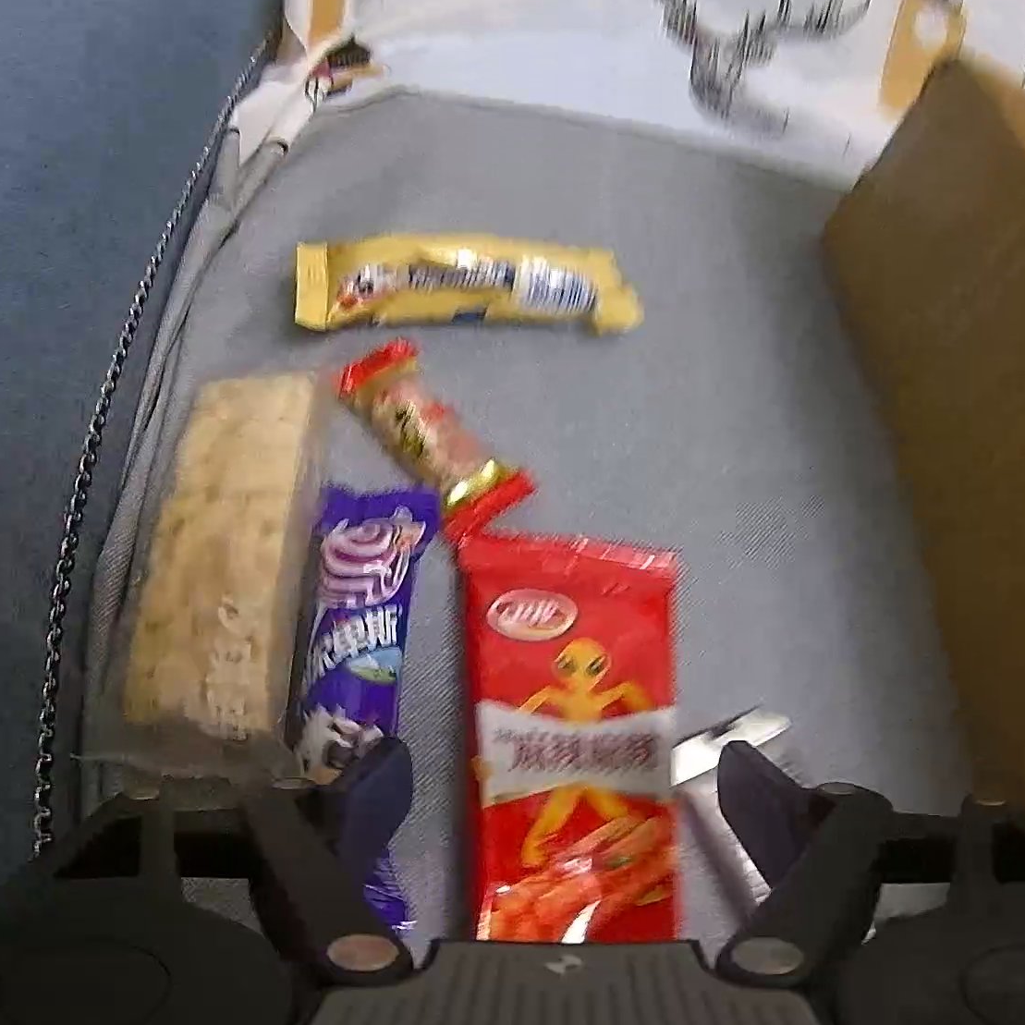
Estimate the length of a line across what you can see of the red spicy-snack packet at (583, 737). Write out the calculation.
True span: about 5.4 cm
Edge pixels: (473, 737), (671, 737)
Apparent span = 671 - 473 = 198 px
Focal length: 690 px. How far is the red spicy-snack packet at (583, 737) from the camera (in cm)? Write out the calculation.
Distance = focal length * true span / apparent span = 690 * 5.4 / 198 = 18.8 cm
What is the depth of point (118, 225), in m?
0.15
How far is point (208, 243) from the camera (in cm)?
21.6
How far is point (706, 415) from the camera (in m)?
0.24
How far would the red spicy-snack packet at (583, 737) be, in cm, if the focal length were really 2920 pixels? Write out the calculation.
Distance = focal length * true span / apparent span = 2920 * 5.4 / 198 = 79.6 cm
